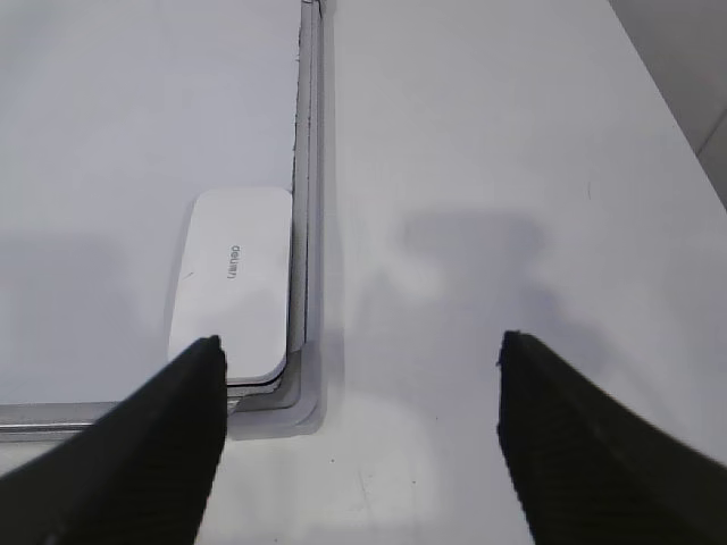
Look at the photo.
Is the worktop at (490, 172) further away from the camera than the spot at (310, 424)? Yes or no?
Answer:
yes
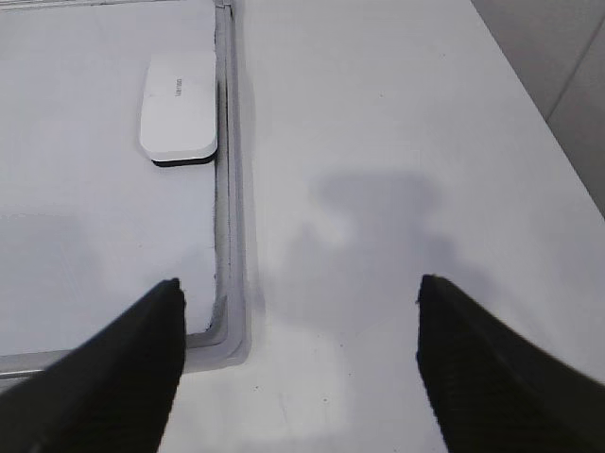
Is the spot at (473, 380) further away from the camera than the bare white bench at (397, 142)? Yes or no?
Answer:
no
